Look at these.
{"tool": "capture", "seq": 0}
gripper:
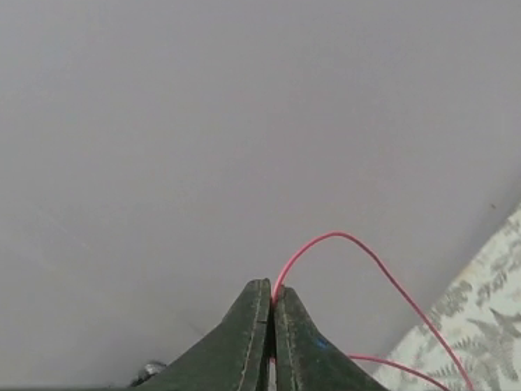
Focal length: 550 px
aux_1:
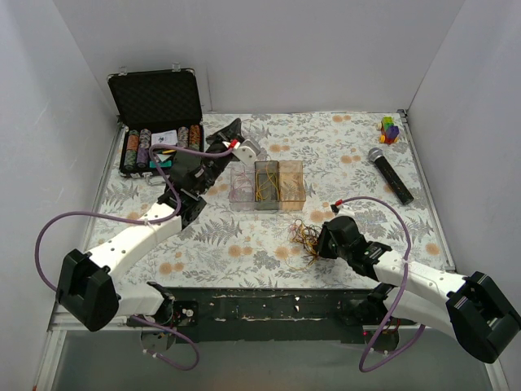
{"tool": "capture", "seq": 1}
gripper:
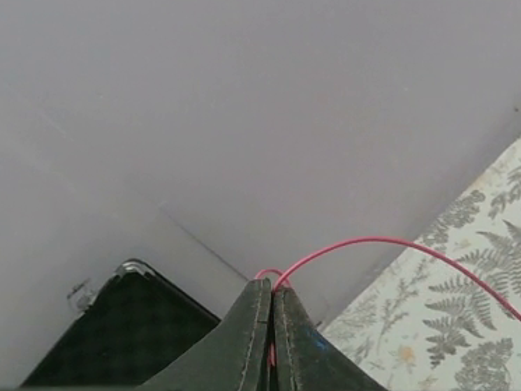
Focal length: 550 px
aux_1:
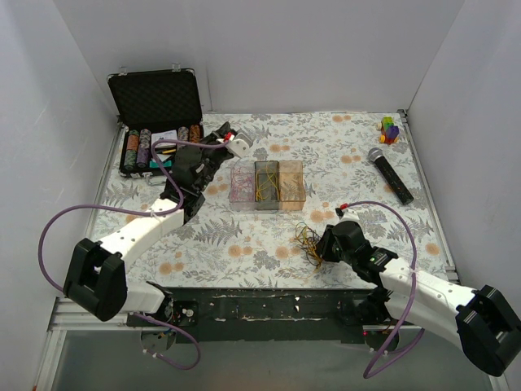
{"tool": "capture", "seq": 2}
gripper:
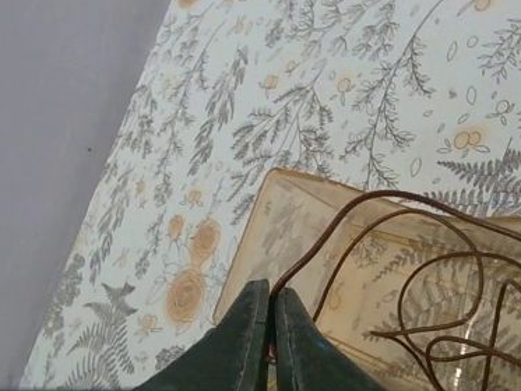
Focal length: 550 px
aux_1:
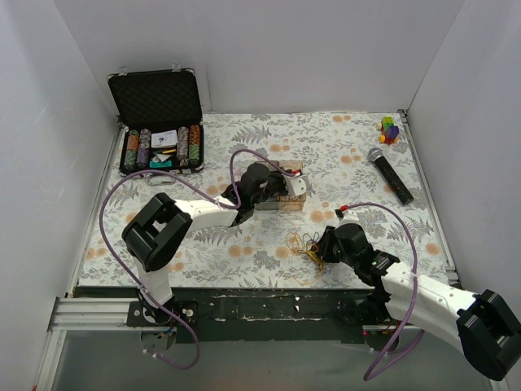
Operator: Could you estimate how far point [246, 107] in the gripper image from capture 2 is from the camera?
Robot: 15.9 in
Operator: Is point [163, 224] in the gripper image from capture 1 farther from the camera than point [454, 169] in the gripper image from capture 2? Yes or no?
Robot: yes
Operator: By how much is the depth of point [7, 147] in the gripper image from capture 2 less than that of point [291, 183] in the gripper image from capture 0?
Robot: 3.6 in
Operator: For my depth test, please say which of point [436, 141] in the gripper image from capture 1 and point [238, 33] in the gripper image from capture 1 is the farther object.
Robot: point [436, 141] in the gripper image from capture 1
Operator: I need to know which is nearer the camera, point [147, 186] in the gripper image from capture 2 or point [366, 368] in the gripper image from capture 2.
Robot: point [366, 368] in the gripper image from capture 2
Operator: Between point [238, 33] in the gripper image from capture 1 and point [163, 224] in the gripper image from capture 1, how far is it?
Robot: 7.3 in
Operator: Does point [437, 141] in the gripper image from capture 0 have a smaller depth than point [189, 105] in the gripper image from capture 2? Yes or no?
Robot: no
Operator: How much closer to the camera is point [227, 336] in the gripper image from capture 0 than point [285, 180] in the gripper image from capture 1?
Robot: 17.3 in
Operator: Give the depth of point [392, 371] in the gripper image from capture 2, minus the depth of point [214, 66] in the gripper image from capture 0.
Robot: -10.5 in
